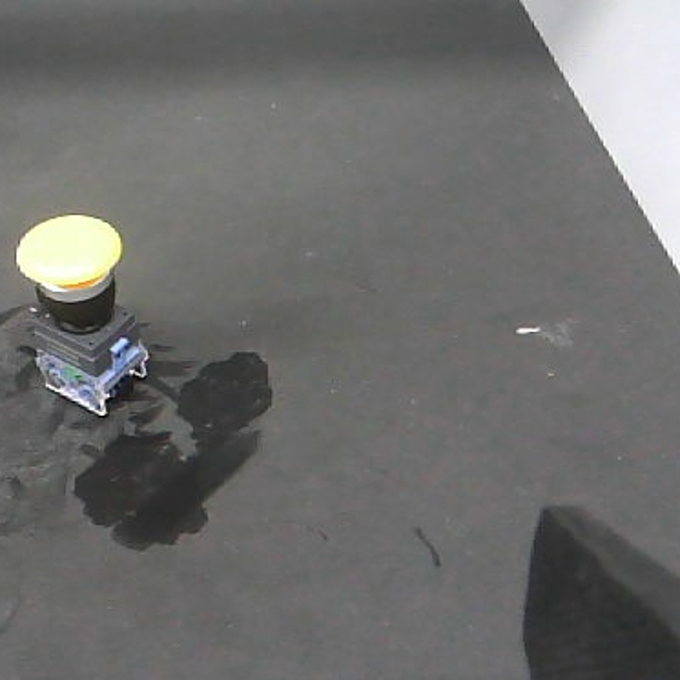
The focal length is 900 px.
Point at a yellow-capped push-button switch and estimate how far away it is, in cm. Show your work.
Position in the image: (68, 252)
Opposite edges: (17, 252), (121, 252)
Span in the image = 121 - 17 = 104 px
True span: about 3.9 cm
Distance from the camera = focal length * true span / span in the image = 900 * 3.9 / 104 = 33.8 cm
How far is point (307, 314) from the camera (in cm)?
43.3
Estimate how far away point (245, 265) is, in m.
0.461
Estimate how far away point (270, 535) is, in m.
0.342
